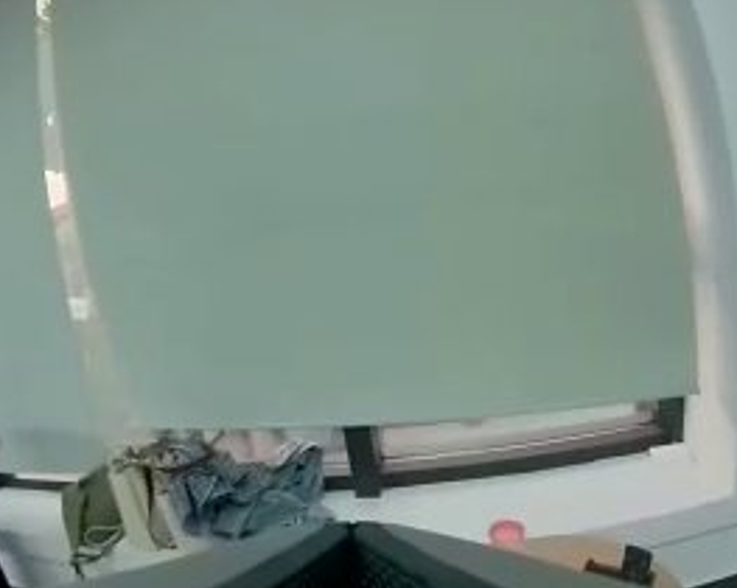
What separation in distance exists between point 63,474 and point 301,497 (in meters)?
0.960

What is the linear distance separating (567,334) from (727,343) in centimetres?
38.1

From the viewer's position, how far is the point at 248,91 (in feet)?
3.364

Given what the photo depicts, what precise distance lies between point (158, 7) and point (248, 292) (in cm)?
89.2

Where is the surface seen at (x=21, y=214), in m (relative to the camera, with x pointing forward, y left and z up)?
(1.166, 1.160, 0.283)

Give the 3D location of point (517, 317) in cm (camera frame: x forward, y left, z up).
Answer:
(97.3, -35.2, -5.4)

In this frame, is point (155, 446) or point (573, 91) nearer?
point (573, 91)

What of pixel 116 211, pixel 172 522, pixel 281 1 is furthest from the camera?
pixel 116 211

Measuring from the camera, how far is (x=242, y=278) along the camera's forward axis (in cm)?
108.1

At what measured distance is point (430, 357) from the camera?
3.343ft

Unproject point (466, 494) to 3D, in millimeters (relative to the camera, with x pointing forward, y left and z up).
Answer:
(1066, -270, -543)

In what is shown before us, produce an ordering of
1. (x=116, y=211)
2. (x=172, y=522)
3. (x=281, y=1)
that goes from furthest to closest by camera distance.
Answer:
(x=116, y=211) → (x=281, y=1) → (x=172, y=522)

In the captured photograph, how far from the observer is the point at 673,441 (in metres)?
1.019

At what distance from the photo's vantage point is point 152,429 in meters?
1.178

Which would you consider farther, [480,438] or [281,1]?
[480,438]

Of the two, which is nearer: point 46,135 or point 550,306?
point 550,306

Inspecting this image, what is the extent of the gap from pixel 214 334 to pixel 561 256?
2.992ft

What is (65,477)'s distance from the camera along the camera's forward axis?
52.28 inches

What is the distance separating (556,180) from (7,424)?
199.8 centimetres

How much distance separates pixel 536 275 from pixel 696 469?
0.702 m

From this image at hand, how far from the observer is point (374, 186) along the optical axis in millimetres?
1003

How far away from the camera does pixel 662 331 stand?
0.911 meters

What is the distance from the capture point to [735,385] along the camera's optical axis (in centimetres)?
78.0
